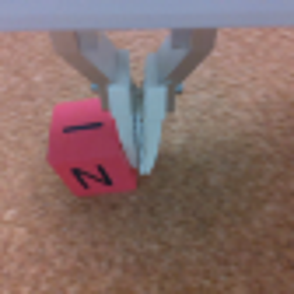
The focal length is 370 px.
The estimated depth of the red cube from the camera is 149 mm.
